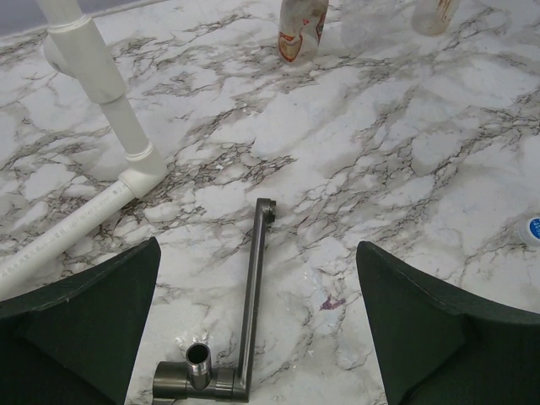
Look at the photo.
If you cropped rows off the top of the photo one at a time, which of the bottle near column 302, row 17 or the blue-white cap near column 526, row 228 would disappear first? the bottle
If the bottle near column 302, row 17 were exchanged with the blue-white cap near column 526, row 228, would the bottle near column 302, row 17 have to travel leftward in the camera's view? no
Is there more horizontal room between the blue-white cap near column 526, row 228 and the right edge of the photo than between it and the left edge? no
